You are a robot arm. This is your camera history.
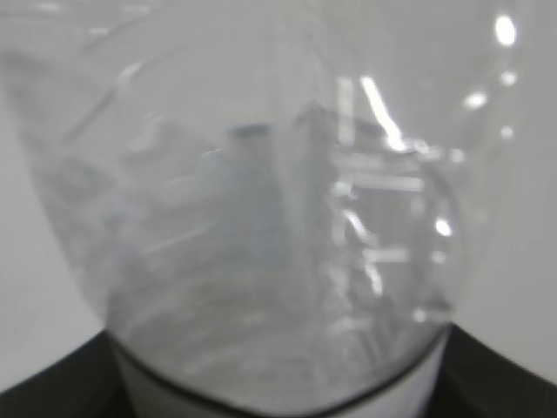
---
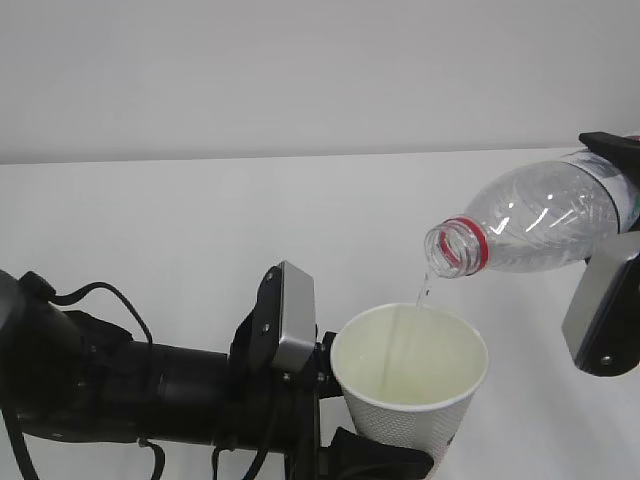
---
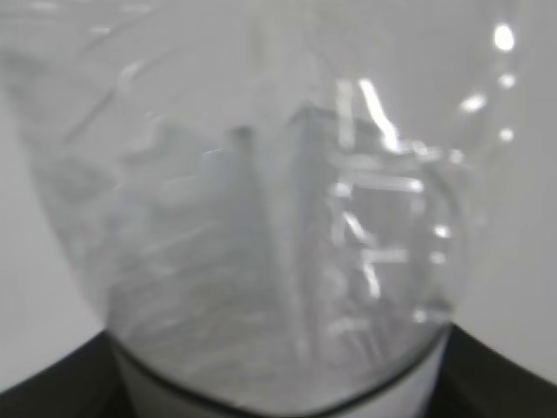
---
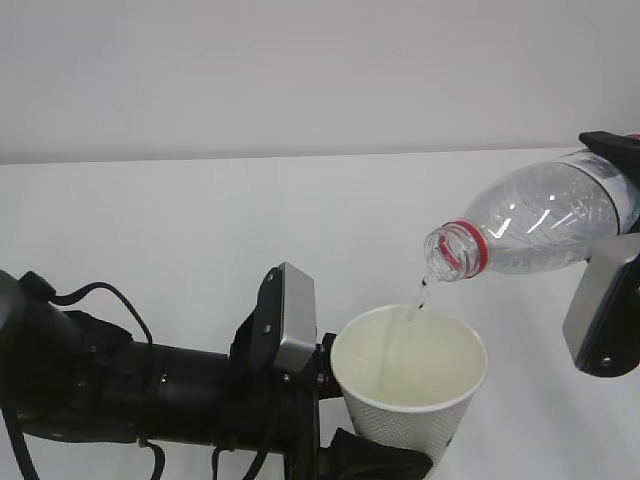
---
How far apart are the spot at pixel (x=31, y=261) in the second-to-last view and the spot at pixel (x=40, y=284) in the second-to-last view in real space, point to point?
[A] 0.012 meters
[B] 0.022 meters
B
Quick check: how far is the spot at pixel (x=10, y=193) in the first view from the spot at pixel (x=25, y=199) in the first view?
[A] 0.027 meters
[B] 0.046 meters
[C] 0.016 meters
C
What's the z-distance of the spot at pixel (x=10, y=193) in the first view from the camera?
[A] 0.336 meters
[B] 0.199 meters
A
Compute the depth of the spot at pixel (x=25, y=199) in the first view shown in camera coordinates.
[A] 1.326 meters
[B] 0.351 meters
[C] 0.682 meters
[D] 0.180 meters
B
